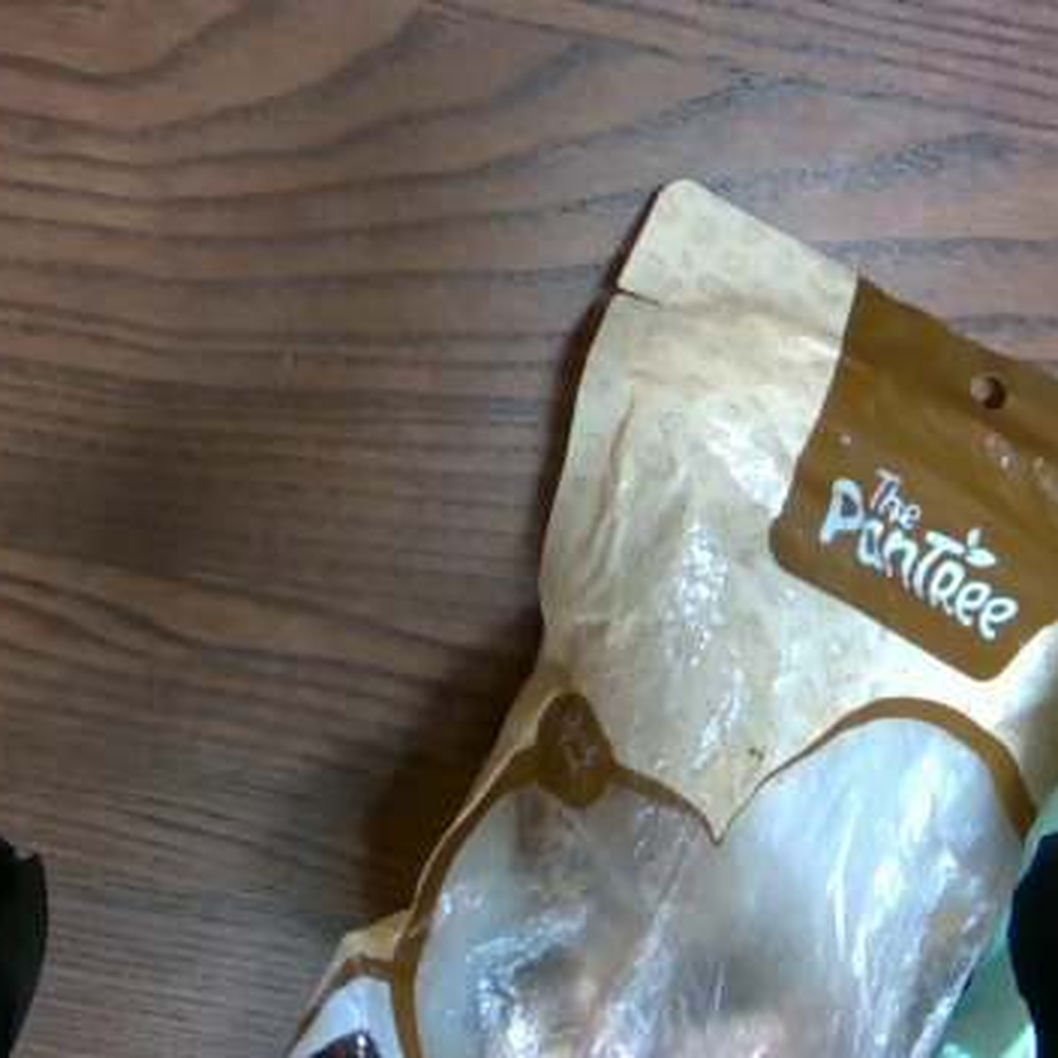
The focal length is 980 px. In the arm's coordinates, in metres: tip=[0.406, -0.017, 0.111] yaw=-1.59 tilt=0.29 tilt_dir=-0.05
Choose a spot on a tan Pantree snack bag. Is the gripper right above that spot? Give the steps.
Tan Pantree snack bag: pixel (873, 530)
Where the gripper would land: (484, 611)
Gap right in the image ≈ 0.072 m
Gap up in the image ≈ 0.022 m
Image right, in the arm's axes = (cos(yaw), sin(yaw)) = (cos(-1.59), sin(-1.59)) = (-0.019, -1.000)
Image up, in the arm's axes = (-sin(yaw), cos(yaw)) = (1.000, -0.019)
Move = gap right × image right + gap up × image up = 0.072 × (-0.019, -1.000) + 0.022 × (1.000, -0.019) = (0.021, -0.072) m
New position = tip + move = (0.406, -0.017) + (0.021, -0.072) = (0.427, -0.089) m
Distance to move = √(0.021² + (-0.072)²) = 0.075 m
Lined up (within 0.02 m)? 0.075 ≥ 0.02, so no
